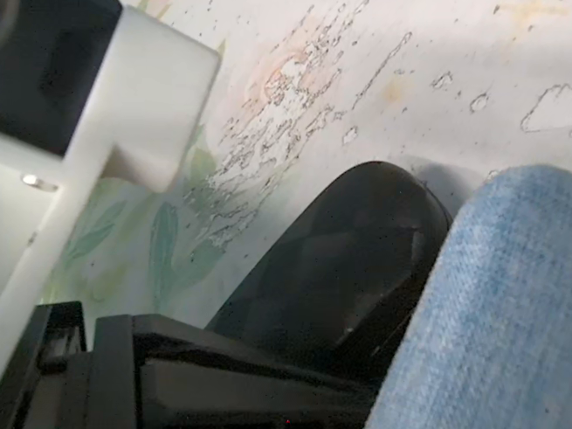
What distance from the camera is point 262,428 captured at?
0.450ft

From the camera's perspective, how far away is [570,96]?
0.640 feet

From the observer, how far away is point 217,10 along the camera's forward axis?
0.415 metres

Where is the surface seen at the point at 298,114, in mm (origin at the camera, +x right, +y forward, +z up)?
(9, 302, 46)

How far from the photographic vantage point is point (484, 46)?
0.233 meters

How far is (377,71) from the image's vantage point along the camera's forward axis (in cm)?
27.3

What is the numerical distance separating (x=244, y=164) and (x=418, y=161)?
0.361 feet

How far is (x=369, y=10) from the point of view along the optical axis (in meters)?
0.298

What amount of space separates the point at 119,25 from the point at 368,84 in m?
0.176

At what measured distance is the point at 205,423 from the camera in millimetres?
127

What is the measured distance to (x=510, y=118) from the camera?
0.687 ft

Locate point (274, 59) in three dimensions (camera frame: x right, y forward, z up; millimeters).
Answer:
(-4, 338, 80)

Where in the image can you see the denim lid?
(511, 346)
